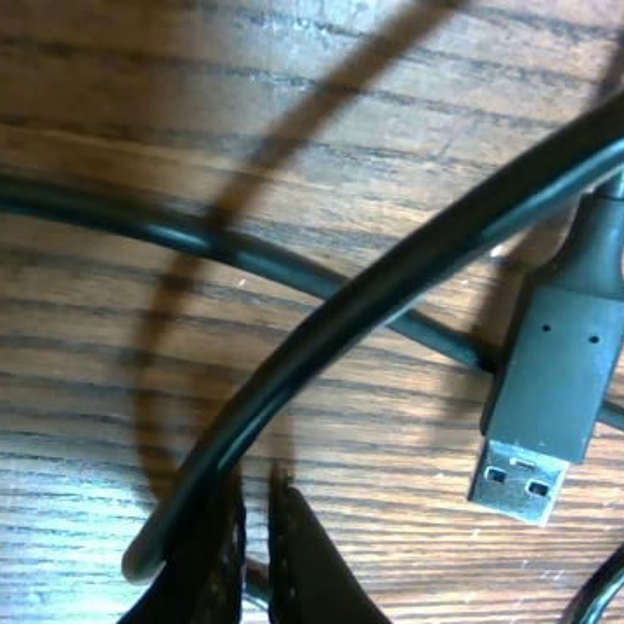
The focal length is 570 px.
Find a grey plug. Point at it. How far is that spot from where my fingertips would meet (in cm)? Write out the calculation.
Where the fingertips would meet: pixel (255, 513), depth ~ 9.5 cm
Grey plug: pixel (552, 375), depth ~ 8.5 cm
Ahead = object depth - fingertip depth = 8.5 - 9.5 = -1.0 cm
Right of the fingertips ~ 4.5 cm
Down from the fingertips ~ -2.4 cm
Distance = sqrt(ahead**2 + right**2 + down**2) = sqrt((-1.0)**2 + 4.5**2 + (-2.4)**2) = 5.2 cm
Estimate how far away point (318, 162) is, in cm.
6.9
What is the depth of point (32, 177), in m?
0.063
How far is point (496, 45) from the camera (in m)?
0.066
